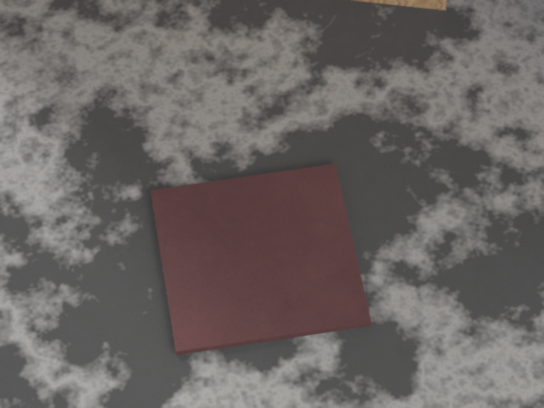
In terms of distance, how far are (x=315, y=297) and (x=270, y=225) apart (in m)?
0.037

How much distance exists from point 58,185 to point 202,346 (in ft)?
0.317

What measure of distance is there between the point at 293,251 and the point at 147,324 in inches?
2.51

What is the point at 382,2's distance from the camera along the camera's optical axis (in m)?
0.803

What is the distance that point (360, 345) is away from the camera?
2.328 ft

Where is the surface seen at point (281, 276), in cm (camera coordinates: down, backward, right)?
(2.8, -72.4, 0.4)

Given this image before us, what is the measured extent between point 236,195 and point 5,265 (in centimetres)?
9.5

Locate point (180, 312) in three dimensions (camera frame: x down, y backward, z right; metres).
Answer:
(0.041, -0.715, -0.035)

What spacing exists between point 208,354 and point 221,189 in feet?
0.243

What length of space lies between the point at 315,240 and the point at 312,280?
0.060 ft

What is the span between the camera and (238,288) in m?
0.721

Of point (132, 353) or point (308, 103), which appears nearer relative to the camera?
point (132, 353)

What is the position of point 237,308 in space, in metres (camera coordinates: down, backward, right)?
(0.040, -0.716, -0.013)

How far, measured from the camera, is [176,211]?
0.742m

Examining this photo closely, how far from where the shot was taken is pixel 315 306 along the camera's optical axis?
716 mm

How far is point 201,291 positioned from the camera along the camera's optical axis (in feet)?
2.363

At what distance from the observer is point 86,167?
29.83 inches

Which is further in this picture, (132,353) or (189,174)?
(189,174)

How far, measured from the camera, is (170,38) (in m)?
0.795

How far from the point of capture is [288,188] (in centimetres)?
74.7

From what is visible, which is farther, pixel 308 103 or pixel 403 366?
pixel 308 103
